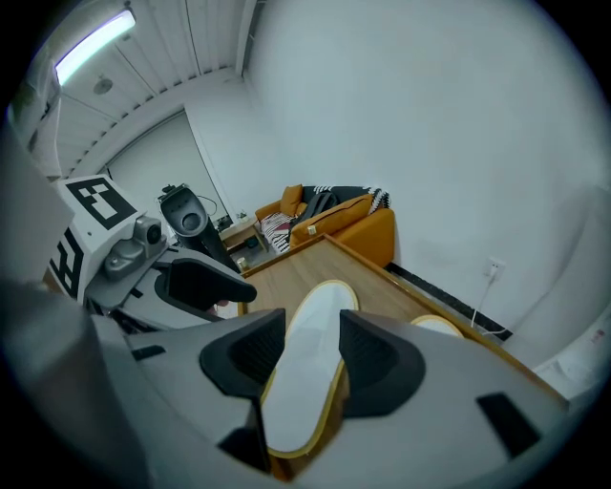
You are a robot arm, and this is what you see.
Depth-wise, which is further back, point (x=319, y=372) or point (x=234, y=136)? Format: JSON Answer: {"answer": "point (x=234, y=136)"}
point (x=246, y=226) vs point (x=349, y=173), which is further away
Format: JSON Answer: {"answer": "point (x=246, y=226)"}
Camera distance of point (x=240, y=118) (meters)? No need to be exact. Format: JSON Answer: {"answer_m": 1.7}
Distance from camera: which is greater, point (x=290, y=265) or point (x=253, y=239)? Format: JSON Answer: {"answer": "point (x=253, y=239)"}
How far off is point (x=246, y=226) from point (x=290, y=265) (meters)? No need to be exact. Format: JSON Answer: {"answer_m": 1.7}
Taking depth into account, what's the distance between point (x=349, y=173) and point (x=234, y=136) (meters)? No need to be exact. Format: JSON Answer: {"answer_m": 2.1}
